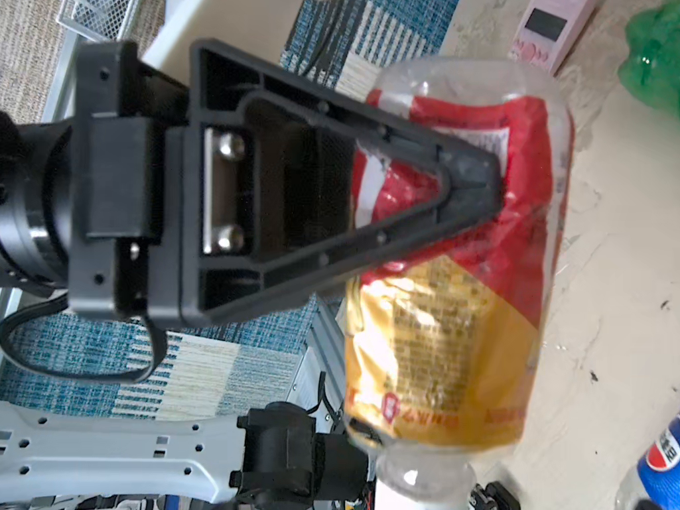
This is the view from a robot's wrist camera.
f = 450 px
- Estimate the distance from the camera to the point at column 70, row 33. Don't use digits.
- Fifty-eight centimetres.
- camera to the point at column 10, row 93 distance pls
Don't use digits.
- Sixty centimetres.
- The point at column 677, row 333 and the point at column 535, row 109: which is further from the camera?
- The point at column 677, row 333.
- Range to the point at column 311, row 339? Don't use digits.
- Seventy-eight centimetres.
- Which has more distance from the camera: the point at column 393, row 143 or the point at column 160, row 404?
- The point at column 160, row 404.
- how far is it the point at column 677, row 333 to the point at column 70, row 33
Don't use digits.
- Sixty-seven centimetres.
